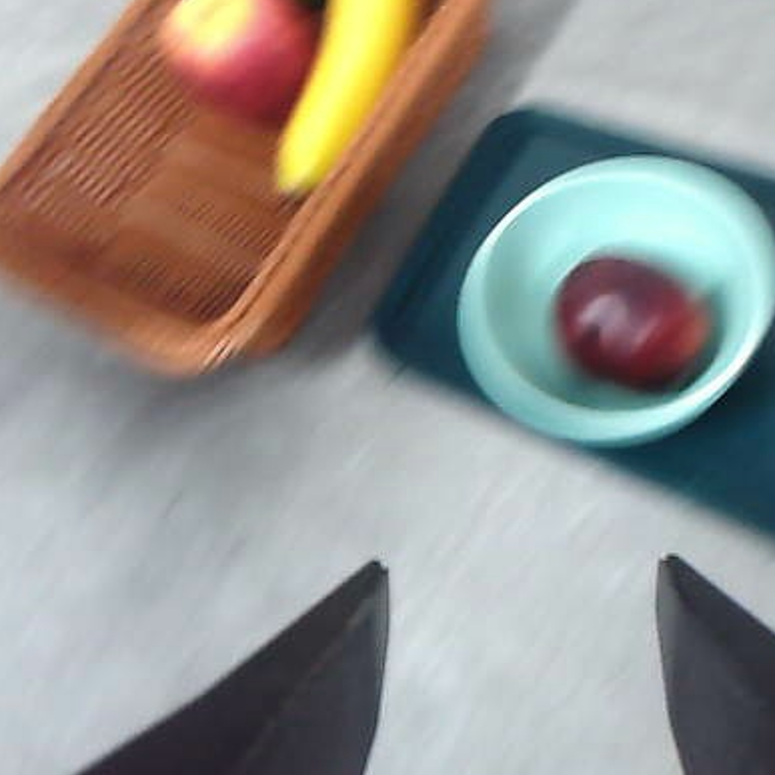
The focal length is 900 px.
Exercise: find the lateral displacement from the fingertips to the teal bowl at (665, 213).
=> right: 0.063 m
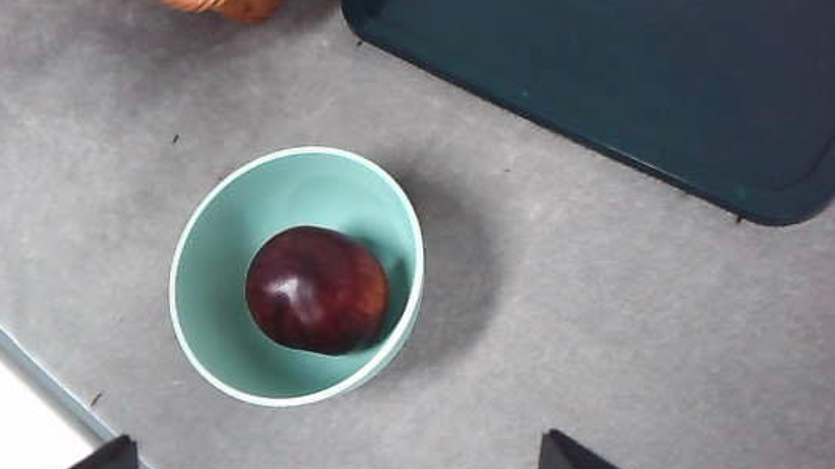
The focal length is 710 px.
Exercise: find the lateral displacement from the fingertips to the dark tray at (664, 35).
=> right: 0.155 m
